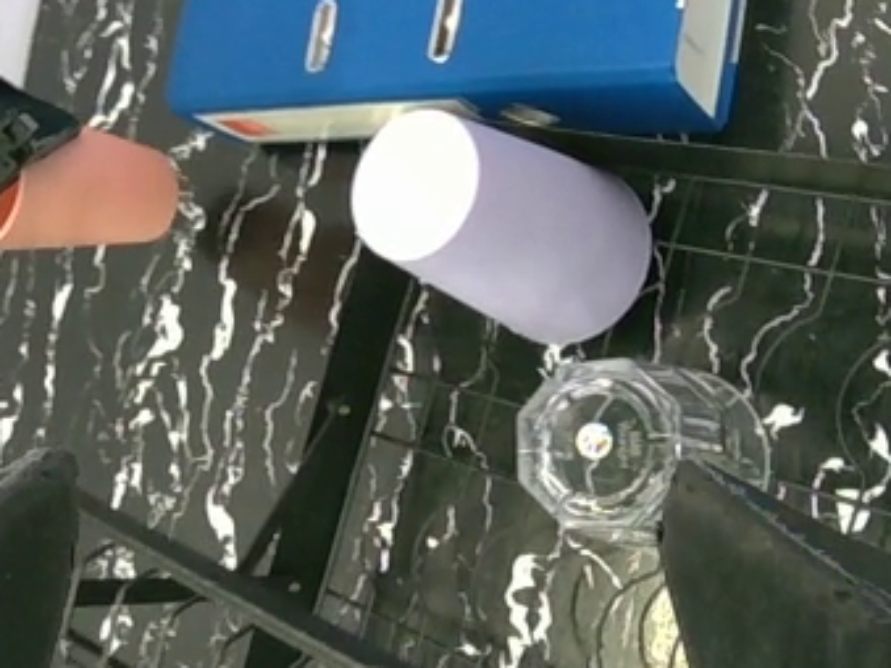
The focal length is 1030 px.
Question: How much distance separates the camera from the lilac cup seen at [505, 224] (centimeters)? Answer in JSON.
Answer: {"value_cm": 39.5}

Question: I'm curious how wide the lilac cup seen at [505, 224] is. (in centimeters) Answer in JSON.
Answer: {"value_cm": 7.0}

